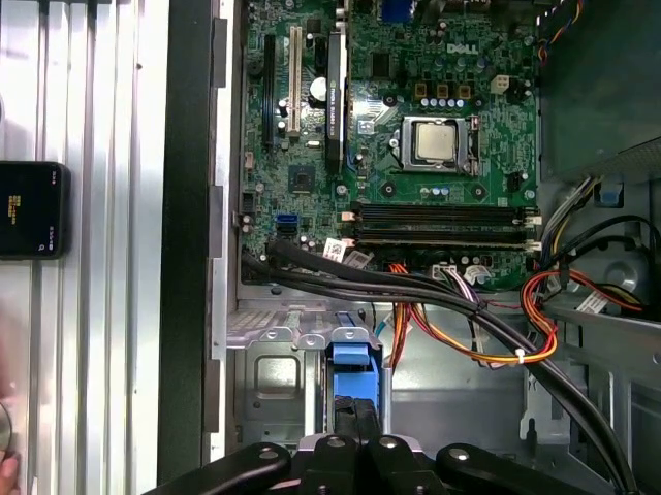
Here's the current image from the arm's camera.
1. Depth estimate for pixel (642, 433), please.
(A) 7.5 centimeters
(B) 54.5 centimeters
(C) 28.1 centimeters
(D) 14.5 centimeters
(C)
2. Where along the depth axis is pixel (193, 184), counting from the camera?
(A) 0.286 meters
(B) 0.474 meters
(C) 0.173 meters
(C)
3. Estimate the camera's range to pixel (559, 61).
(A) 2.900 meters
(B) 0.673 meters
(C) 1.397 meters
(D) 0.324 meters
(D)
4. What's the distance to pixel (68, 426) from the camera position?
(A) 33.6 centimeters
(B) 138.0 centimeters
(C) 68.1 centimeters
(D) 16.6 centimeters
(A)
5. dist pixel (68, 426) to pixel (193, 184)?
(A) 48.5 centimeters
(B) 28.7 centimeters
(B)
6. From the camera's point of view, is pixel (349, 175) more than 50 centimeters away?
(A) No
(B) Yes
(A)
